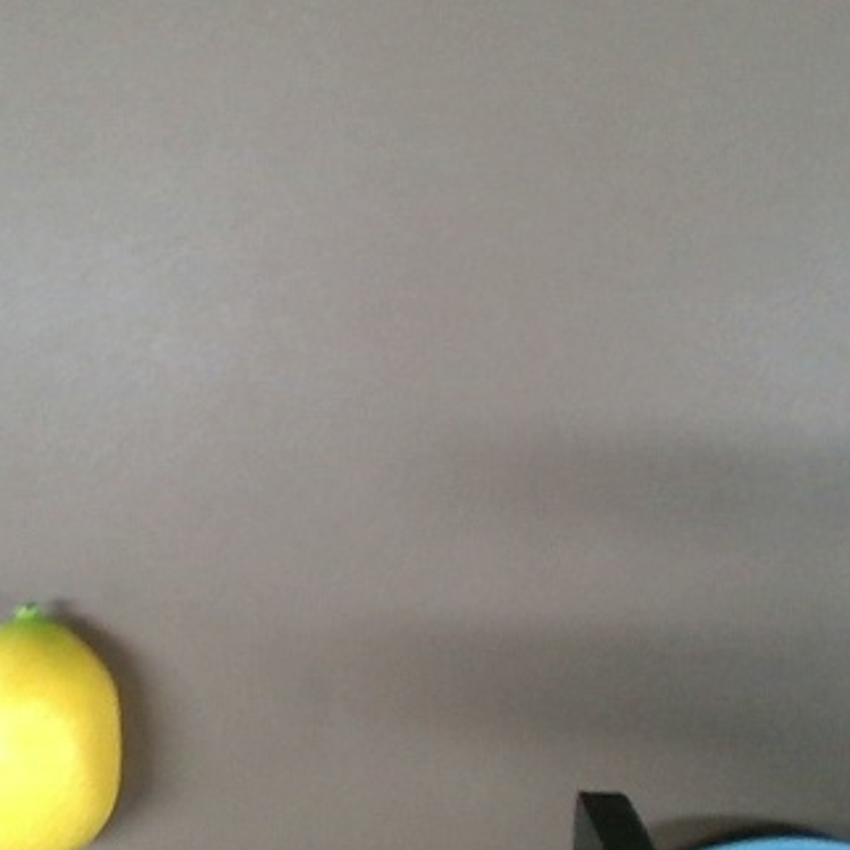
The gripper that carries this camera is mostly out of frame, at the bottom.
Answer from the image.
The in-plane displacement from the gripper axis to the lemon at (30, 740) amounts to 0.093 m to the left and 0.048 m down.
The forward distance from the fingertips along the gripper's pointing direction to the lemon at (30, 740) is 0.172 m.
